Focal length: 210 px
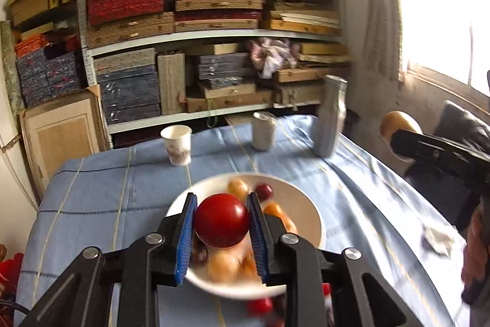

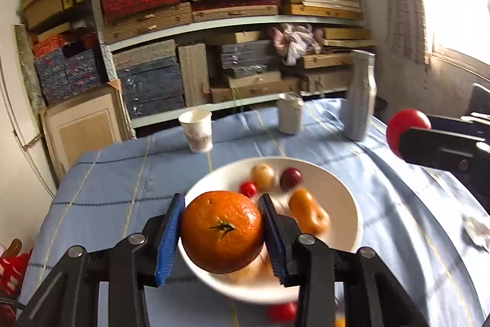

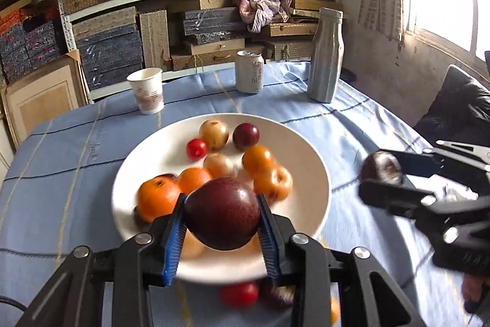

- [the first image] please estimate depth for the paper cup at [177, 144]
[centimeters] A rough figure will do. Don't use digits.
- Forty-eight centimetres
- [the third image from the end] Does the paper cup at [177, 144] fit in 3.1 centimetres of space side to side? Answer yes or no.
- No
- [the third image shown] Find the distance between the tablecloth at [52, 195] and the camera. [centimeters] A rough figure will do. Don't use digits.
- Twenty-five centimetres
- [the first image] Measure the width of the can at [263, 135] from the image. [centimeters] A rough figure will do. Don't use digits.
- Six centimetres
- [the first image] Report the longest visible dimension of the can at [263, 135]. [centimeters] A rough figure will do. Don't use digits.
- Ten centimetres
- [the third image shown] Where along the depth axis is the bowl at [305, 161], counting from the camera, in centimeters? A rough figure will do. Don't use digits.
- Twenty-six centimetres
